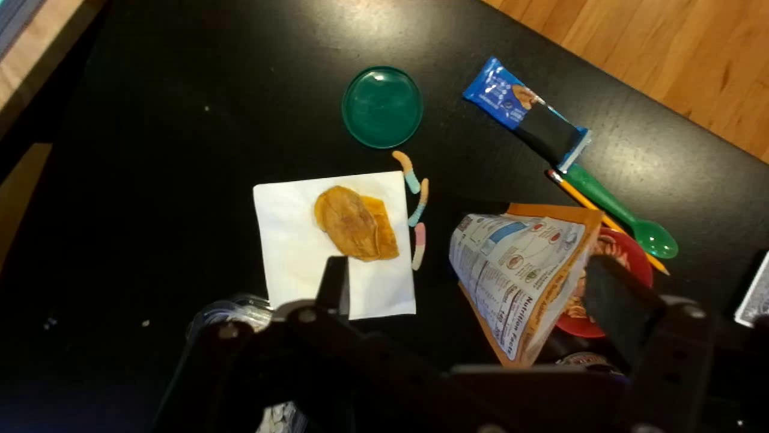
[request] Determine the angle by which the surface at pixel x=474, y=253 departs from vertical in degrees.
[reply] 14
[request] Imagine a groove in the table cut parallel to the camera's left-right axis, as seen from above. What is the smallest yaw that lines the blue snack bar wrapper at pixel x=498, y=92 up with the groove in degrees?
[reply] 36
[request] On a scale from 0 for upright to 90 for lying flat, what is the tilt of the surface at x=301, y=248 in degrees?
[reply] 89
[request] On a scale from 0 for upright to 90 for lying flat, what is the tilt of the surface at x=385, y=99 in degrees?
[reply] 90
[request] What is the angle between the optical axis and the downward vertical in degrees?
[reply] 8
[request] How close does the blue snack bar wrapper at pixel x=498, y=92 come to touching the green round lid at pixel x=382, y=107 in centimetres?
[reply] 4.6
